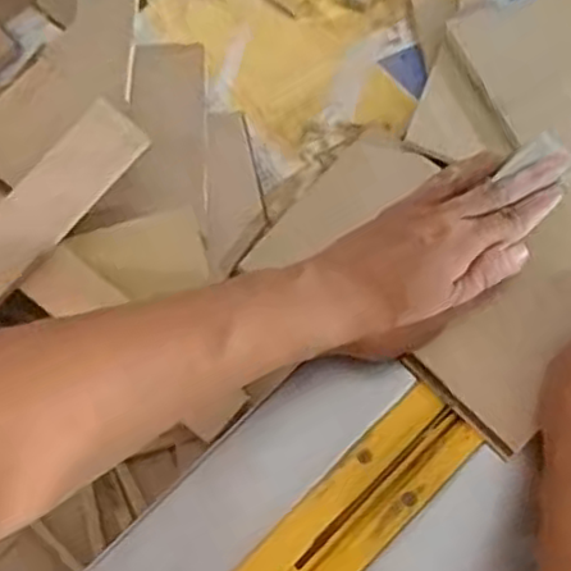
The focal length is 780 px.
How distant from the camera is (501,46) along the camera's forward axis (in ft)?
2.705

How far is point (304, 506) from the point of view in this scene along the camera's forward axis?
1.359 feet

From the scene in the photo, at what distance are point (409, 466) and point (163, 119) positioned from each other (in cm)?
48.4

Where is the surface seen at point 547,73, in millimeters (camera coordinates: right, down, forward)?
(262, -204, 815)

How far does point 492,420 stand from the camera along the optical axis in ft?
1.408

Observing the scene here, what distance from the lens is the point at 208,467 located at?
431 mm

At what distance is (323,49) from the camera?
2.808ft

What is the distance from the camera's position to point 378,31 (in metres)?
0.870

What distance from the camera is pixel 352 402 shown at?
0.441 meters

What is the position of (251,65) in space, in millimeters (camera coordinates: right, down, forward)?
(-32, -214, 844)

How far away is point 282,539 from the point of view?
15.95 inches

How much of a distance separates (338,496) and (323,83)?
52.6cm

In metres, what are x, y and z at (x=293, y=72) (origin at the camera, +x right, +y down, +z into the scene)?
(0.011, -0.209, 0.844)

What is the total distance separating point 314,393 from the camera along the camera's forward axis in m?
0.442

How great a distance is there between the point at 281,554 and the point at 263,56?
580 millimetres
